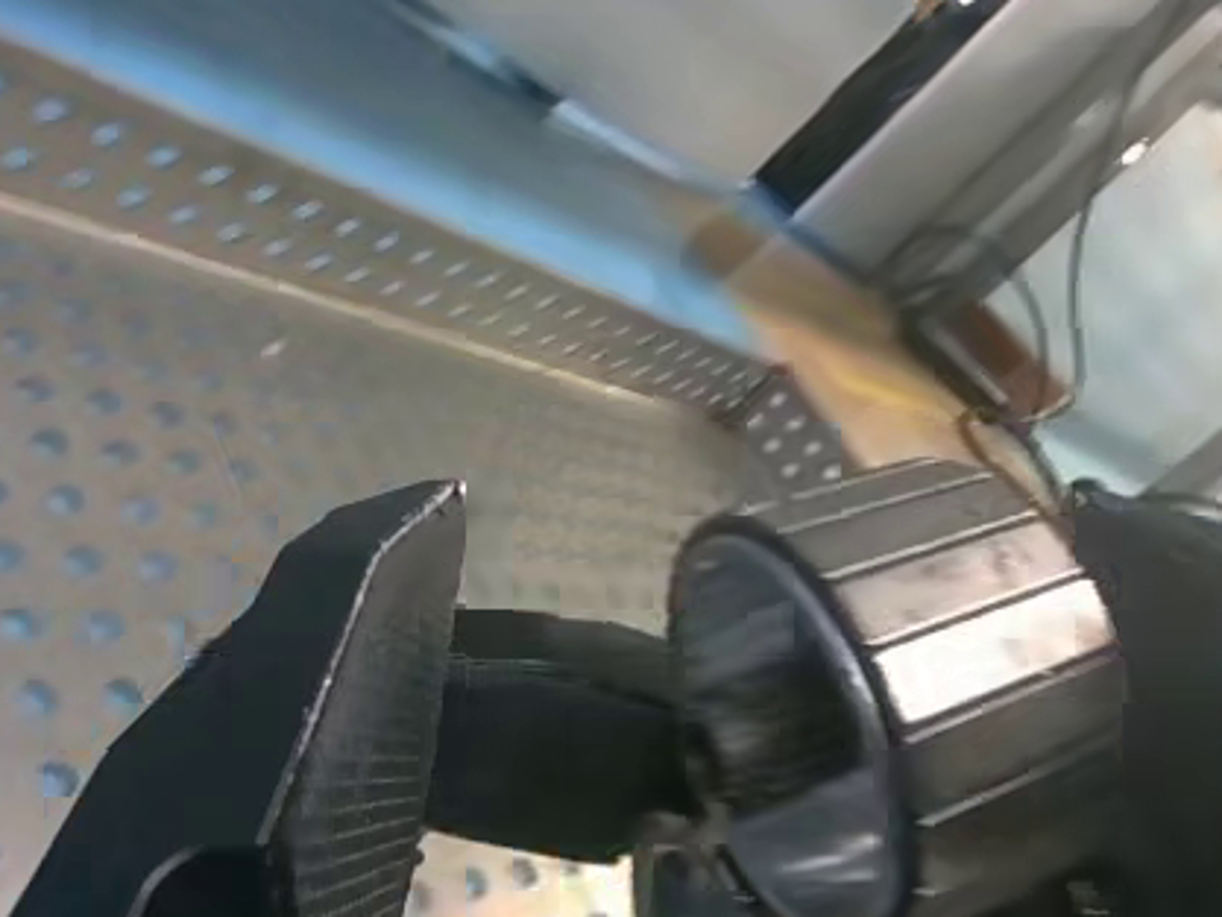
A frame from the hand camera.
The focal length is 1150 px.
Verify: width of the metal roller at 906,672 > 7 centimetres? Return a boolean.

false

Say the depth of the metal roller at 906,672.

around 8.5 centimetres

